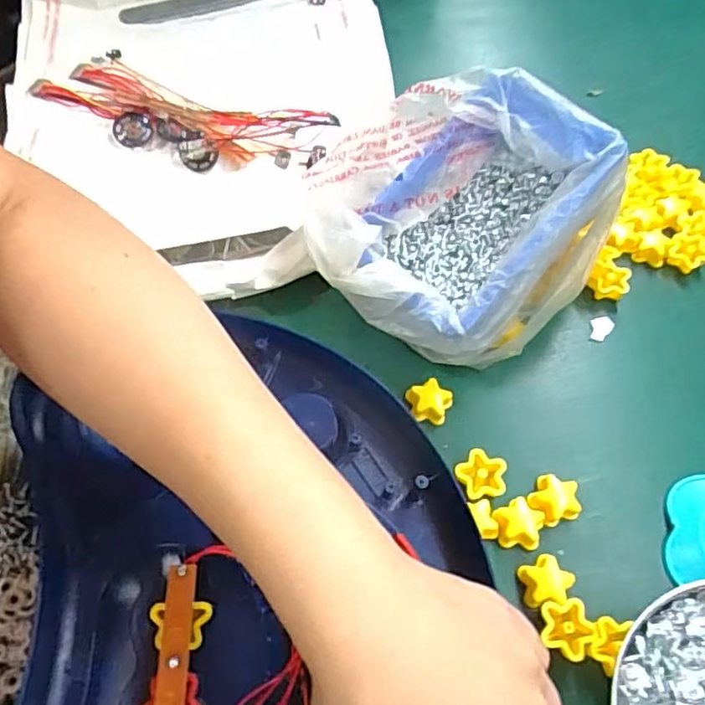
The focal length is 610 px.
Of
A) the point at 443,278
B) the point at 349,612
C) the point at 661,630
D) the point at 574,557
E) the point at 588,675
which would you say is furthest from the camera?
the point at 443,278

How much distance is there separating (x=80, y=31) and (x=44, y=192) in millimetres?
425

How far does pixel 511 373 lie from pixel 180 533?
214 millimetres

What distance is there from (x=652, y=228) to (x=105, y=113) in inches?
16.38

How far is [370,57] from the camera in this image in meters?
0.564

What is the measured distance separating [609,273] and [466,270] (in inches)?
3.91

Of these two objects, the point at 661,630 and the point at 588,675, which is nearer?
the point at 661,630

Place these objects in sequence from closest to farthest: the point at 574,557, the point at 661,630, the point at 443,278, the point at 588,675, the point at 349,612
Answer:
the point at 349,612
the point at 661,630
the point at 588,675
the point at 574,557
the point at 443,278

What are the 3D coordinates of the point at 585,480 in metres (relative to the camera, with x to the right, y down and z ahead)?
(0.130, 0.071, 0.340)

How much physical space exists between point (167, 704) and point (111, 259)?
186 millimetres

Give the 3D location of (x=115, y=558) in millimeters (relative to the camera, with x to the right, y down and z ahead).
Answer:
(-111, 96, 283)

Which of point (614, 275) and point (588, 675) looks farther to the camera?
point (614, 275)

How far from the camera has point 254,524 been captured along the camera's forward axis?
0.632 feet

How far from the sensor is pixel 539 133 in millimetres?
359

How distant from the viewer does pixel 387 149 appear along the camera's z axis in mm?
370

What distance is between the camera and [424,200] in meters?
0.372

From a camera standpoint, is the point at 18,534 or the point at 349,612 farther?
the point at 18,534

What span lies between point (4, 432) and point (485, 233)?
309mm

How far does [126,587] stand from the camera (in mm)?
271

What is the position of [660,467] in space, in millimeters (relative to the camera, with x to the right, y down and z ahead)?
(172, 64, 340)

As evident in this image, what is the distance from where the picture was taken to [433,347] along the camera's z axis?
34.4 cm

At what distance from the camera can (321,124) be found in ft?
1.487

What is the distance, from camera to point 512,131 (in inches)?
14.56
